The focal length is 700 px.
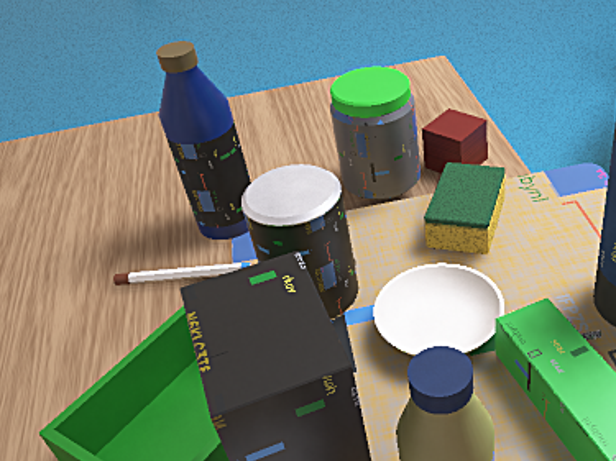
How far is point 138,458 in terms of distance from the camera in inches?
19.44

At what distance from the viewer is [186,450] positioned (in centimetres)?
49.1

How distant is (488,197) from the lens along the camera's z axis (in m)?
0.599

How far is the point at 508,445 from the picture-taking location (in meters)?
0.446

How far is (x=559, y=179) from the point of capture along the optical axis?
2.162 feet

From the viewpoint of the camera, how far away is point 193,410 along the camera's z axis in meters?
0.517

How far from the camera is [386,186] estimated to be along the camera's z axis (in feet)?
2.181

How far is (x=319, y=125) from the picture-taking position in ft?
2.674
